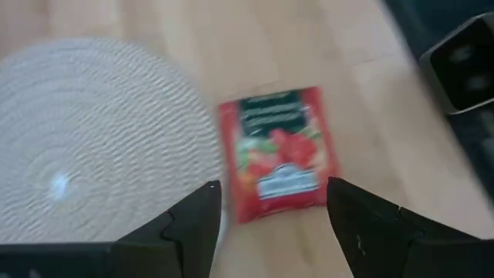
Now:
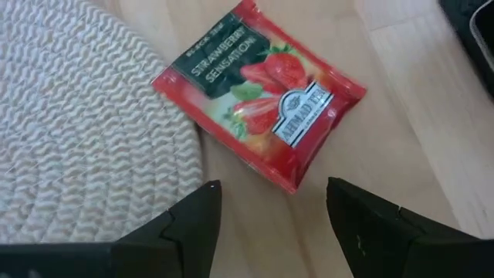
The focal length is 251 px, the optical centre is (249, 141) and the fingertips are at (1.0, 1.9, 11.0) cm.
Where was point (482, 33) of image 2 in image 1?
[435, 70]
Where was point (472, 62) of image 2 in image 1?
[429, 91]
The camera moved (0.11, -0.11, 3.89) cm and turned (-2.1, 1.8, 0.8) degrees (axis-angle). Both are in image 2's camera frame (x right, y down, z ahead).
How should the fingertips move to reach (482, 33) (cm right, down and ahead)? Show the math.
In image 1: (435, 70)
Lens distortion: small
Corrected for the turn = (435, 70) rotated by (2.1, -1.8, -0.8) degrees = (424, 59)
Shift in x = 424 - 482 = -58 px
Pixels from centre = 424 - 249 = 175 px
Depth = (focal length * move right - pixels from centre * move ahead) / shift = (251 * 0.11 - 175 * 3.89) / (-58) = (27.61 - 680.75) / (-58) = -653.14 / (-58) = 11.3 cm
Right of the camera = (x - centre x) * depth / focal length = (482 - 249) * 11.3 / 251 = 10.5 cm
Down from the camera = (y - centre y) * depth / focal length = (33 - 141) * 11.3 / 251 = -4.9 cm
Offset = (right, down, depth) - fingertips = (10.5, -4.9, 11.3) - (1.0, 1.9, 11.0) = (9.5, -6.8, 0.3) cm
Would the fingertips close on that exact spot? no
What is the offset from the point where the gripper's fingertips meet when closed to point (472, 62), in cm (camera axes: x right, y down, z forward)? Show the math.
In image 1: (429, 91)
Lens distortion: small
Corrected for the turn = (429, 91) rotated by (2.1, -1.8, -0.8) degrees = (418, 80)
Shift in x = 418 - 472 = -54 px
Pixels from centre = 418 - 249 = 169 px
Depth = (focal length * move right - pixels from centre * move ahead) / shift = (251 * 0.11 - 169 * 3.89) / (-54) = (27.61 - 657.41) / (-54) = -629.8 / (-54) = 11.7 cm
Right of the camera ~ 10.6 cm
Down from the camera ~ -3.7 cm
Offset = (right, down, depth) - fingertips = (10.6, -3.7, 11.7) - (1.0, 1.9, 11.0) = (9.6, -5.6, 0.7) cm
Would the fingertips close on that exact spot? no
